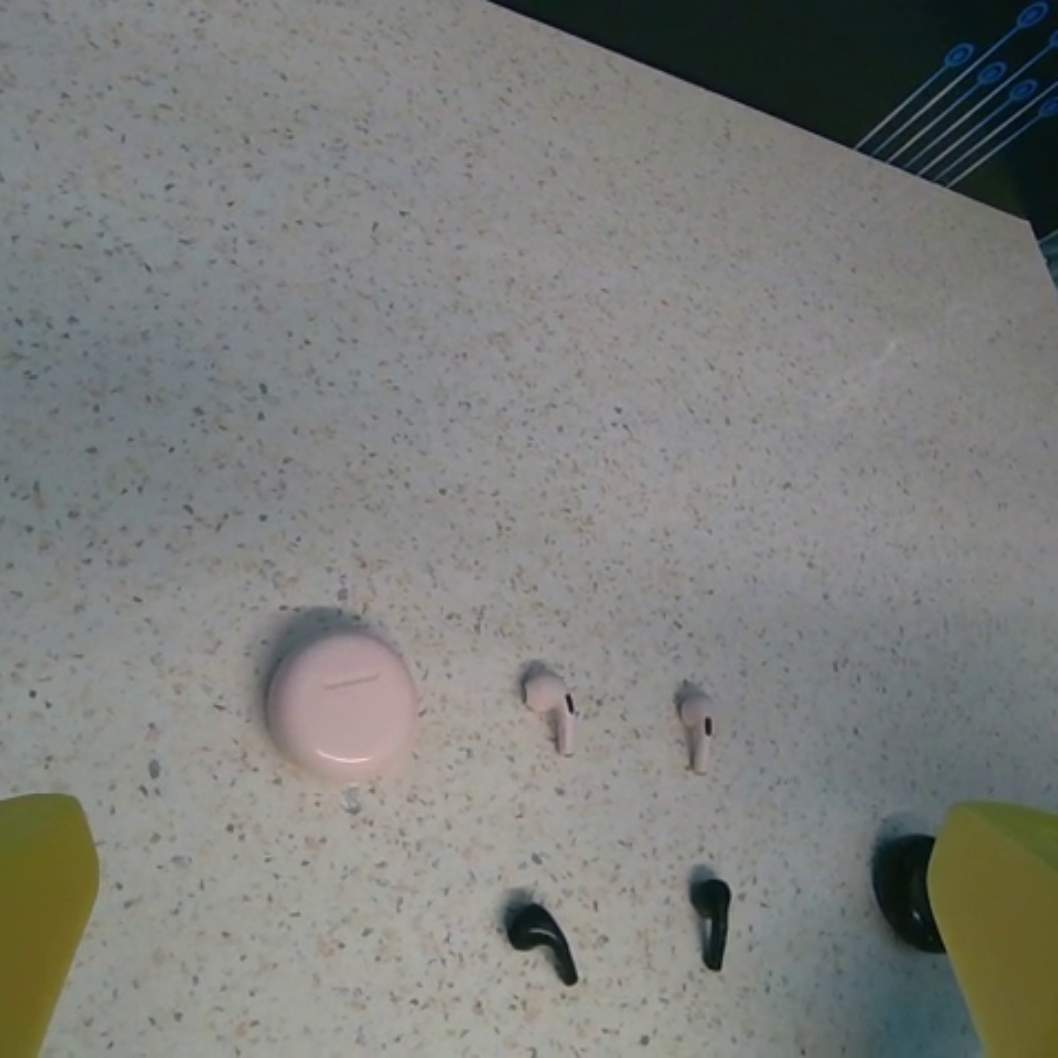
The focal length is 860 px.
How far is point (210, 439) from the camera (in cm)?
30.6
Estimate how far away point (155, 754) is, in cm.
26.1
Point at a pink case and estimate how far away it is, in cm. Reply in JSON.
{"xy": [342, 699], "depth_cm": 27.6}
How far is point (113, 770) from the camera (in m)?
0.254
